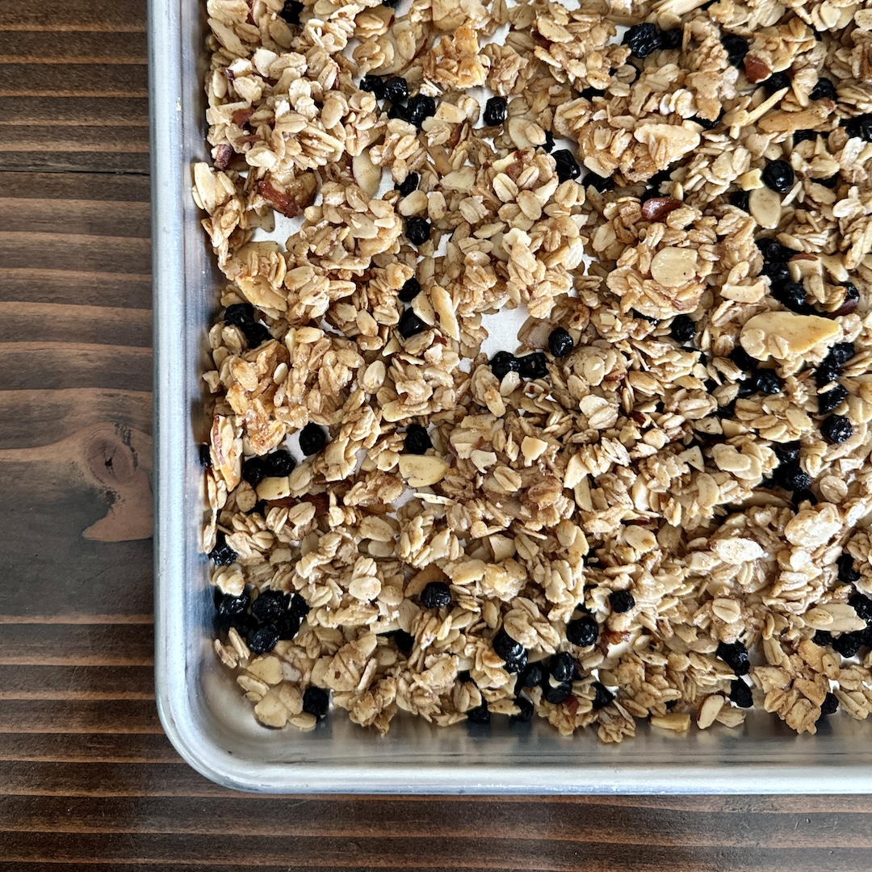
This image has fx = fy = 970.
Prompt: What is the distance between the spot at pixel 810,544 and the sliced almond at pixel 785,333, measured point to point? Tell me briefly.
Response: It's about 4.7 cm.

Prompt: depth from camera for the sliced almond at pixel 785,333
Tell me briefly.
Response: I'd say 21.4 cm.

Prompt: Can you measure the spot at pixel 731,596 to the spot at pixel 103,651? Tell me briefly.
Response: My estimate is 15.0 cm.

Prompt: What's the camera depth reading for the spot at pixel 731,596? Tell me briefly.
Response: Somewhere near 22.2 cm.

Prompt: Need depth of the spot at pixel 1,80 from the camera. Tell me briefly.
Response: 23.1 cm.

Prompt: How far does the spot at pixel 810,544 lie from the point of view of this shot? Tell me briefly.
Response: Roughly 21.6 cm from the viewpoint.

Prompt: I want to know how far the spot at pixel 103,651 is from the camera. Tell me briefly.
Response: Approximately 23.4 cm.

